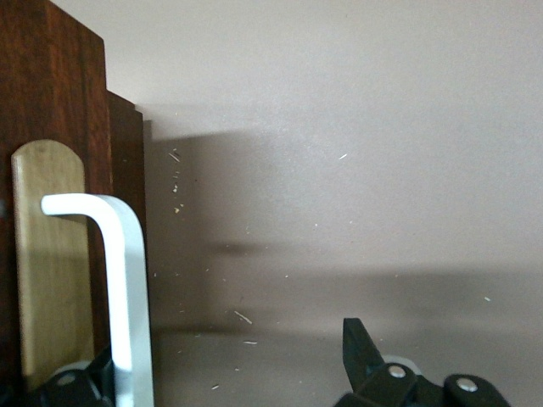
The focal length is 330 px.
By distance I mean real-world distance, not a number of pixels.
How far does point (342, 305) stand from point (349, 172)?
0.104 meters

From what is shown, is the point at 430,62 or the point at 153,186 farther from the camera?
the point at 153,186

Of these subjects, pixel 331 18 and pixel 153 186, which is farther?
pixel 153 186

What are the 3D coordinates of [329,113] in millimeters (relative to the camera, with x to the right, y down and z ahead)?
(43, -73, 256)

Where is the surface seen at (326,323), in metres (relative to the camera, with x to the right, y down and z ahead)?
(0.041, 0.092, 0.260)

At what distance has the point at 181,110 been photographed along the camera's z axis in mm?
281

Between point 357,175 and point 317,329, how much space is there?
126mm

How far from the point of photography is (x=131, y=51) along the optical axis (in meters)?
0.285

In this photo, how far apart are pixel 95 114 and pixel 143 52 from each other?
0.533ft

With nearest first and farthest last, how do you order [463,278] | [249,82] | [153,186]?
1. [463,278]
2. [249,82]
3. [153,186]

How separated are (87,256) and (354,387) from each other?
0.123 meters

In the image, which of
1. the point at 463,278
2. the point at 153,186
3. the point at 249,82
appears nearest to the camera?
the point at 463,278

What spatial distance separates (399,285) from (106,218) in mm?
211

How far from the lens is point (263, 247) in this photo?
269 mm

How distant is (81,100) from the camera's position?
0.145 meters

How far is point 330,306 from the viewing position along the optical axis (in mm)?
259

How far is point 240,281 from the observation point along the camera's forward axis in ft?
0.898

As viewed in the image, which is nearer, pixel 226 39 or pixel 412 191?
pixel 412 191

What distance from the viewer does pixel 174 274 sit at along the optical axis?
0.286m

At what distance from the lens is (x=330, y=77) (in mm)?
255

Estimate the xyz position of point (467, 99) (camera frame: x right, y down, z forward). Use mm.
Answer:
(140, -78, 236)

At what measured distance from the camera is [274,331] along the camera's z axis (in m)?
0.268

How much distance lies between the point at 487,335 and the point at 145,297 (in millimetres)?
240
